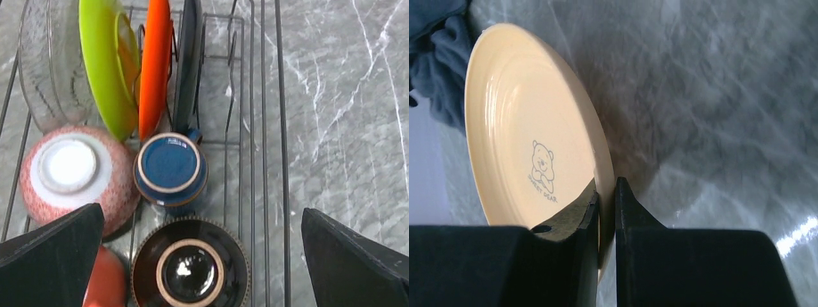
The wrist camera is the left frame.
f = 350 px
Prompt: The dark brown bowl at (190, 289) is on the left or the right of the end effector? Tell me briefly.
Response: That's left.

Prompt: How much approach distance remains between the fingertips and the dark brown bowl at (190, 289)? Give it in millimetres. Roughly is fine. Tell me briefly.
Response: Roughly 21 mm ahead of the tips.

